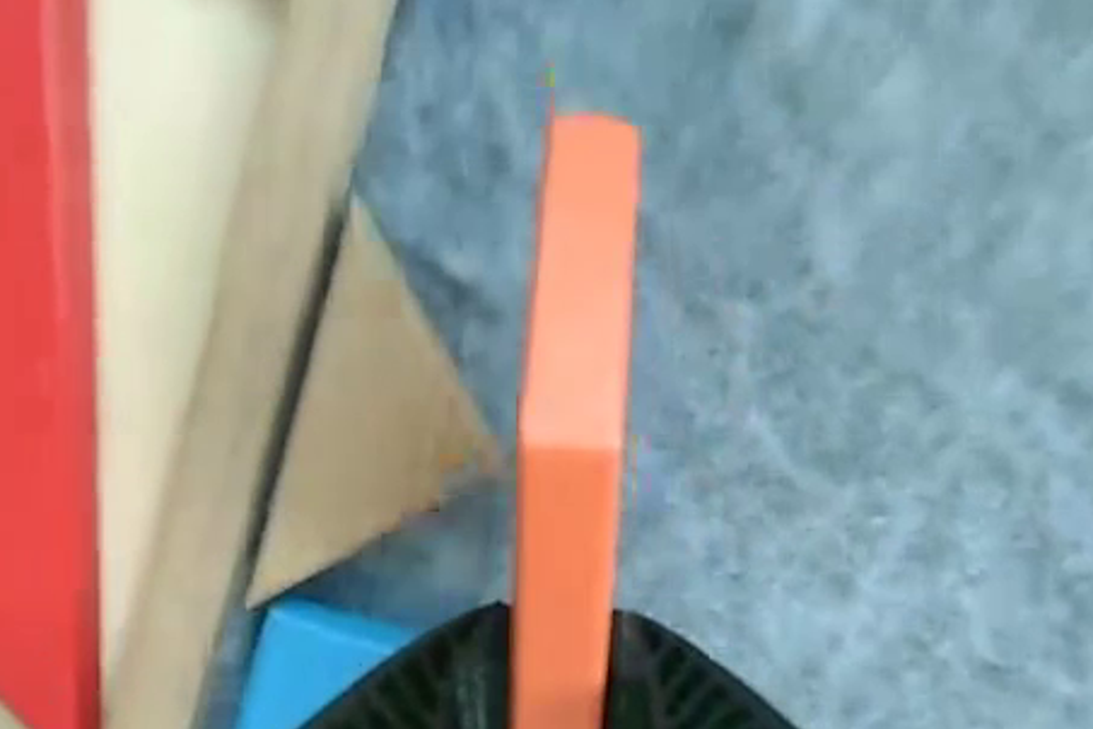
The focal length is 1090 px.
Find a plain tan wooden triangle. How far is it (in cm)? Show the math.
Pixel: (387, 435)
Edges: (300, 402), (500, 455)
Size in pixels = sqrt((500 - 300)^2 + (455 - 402)^2) = 207 px
True size ≈ 2.3 cm
Distance from the camera = focal length * true size / size in pixels = 1090 * 2.3 / 207 = 12.1 cm
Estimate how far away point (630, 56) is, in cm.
12.6
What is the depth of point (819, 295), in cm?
13.2
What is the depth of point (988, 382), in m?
0.136
